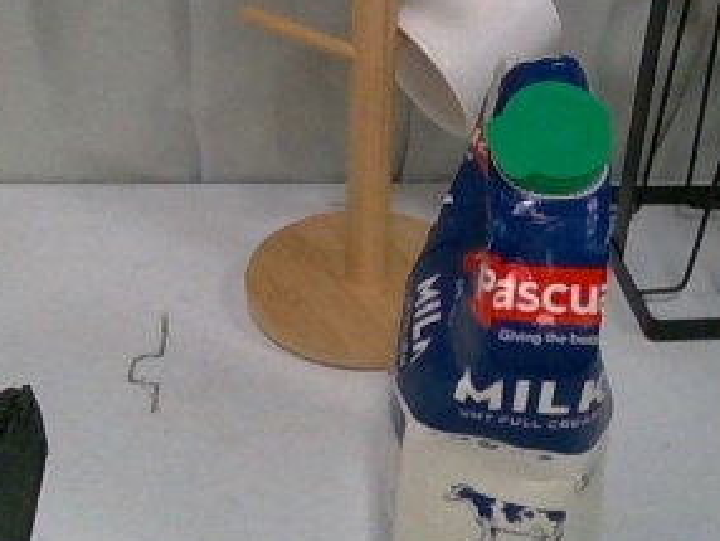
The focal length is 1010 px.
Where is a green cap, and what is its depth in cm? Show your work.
Position in the image: (550, 139)
Edge pixels: (511, 98), (596, 183)
Span in pixels = √((596 − 511)² + (183 − 98)²) = 120 px
Real span ≈ 3.2 cm
Distance = focal length × real span ÷ span in pixels = 1010 × 3.2 ÷ 120 = 26.9 cm
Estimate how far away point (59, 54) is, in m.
0.553
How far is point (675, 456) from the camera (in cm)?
44.0
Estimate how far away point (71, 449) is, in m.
0.435
